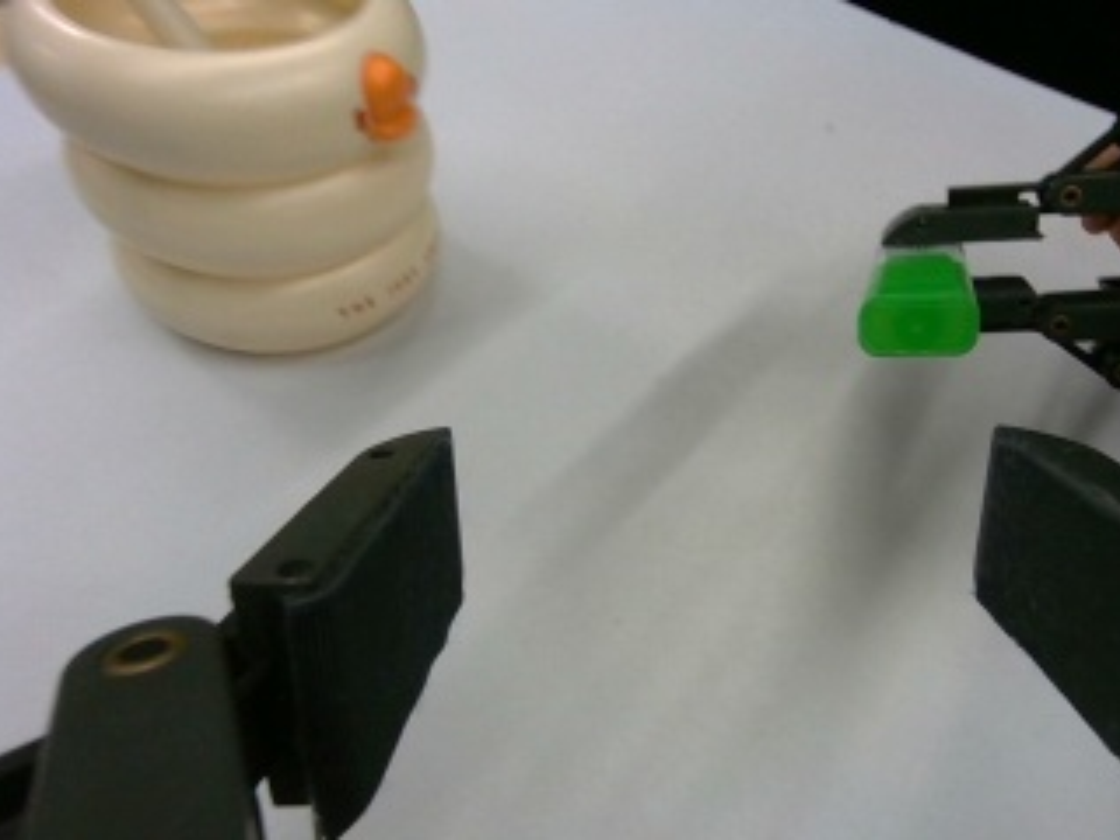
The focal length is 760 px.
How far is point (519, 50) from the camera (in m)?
0.40
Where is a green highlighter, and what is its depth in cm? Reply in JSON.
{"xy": [922, 313], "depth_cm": 17.0}
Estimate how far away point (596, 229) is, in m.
0.32
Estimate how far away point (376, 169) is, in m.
0.22
